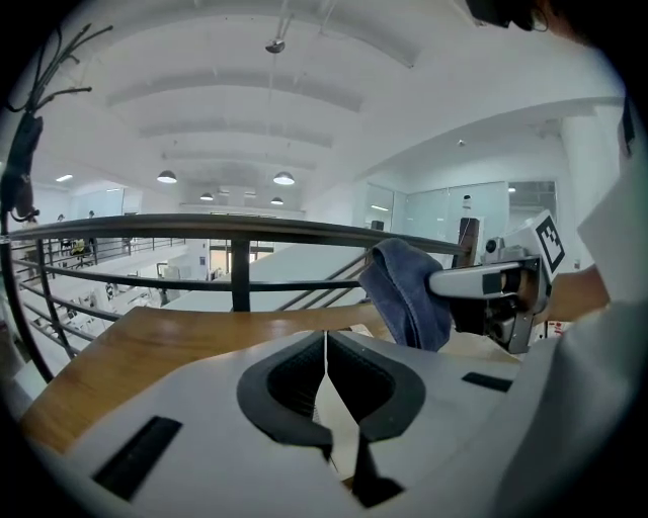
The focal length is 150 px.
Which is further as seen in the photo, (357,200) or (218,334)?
(357,200)

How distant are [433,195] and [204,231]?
5.458 metres

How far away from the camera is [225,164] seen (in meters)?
4.616

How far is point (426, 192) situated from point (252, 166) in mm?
6323

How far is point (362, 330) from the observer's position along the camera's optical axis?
286 mm

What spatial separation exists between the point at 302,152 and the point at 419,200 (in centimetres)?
438.5

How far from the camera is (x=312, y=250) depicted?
2300mm

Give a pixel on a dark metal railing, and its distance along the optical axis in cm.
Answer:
(233, 230), 42.1 cm

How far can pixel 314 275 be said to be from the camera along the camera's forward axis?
234.5cm

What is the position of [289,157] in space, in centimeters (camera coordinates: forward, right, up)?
(497.1, -133.9, 377.5)

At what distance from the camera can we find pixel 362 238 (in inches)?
23.04

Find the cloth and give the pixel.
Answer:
(406, 288)

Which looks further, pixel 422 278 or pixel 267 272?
pixel 267 272

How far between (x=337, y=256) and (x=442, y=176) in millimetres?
3937

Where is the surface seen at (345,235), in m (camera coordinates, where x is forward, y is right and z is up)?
(0.555, 0.075, 0.088)

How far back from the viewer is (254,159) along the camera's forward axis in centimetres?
478.8

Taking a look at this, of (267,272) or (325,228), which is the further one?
(267,272)

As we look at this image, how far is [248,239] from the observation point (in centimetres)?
44.9

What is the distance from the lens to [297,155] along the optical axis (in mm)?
4909
